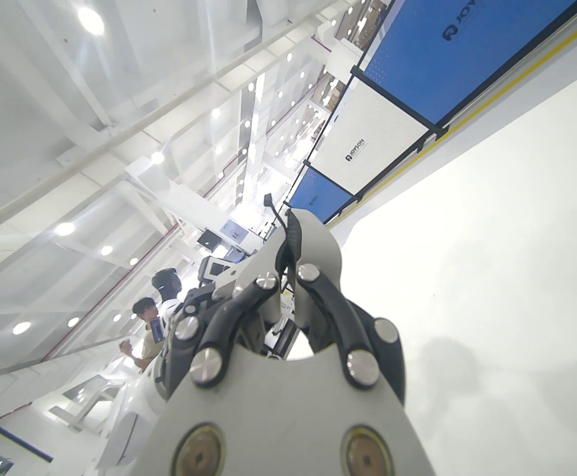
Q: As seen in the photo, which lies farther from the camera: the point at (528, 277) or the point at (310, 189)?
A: From the camera's viewpoint, the farther of the point at (528, 277) and the point at (310, 189) is the point at (310, 189).
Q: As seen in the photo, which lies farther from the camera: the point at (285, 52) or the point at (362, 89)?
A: From the camera's viewpoint, the farther of the point at (285, 52) and the point at (362, 89) is the point at (285, 52).
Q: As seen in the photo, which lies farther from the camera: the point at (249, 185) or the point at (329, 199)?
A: From the camera's viewpoint, the farther of the point at (249, 185) and the point at (329, 199) is the point at (249, 185).
